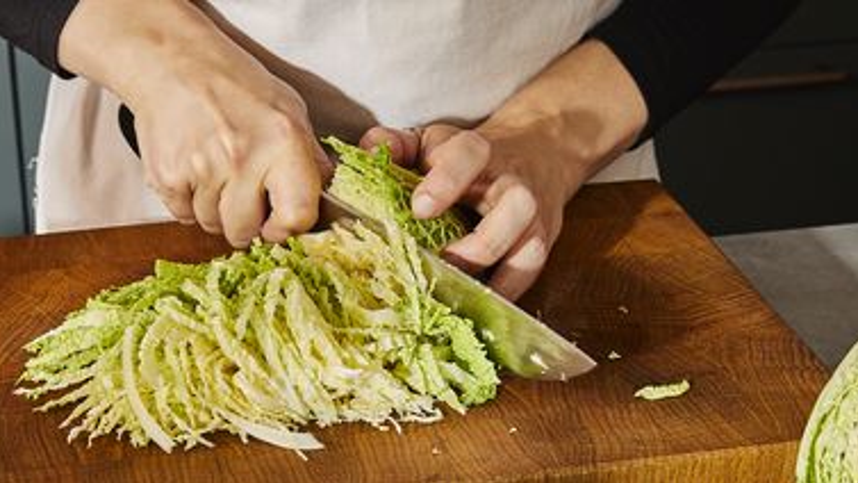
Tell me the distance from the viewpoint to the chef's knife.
about 45.9 in
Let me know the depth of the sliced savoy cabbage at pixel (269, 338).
about 45.5 in
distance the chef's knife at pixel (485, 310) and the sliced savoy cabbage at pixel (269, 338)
about 3.9 in
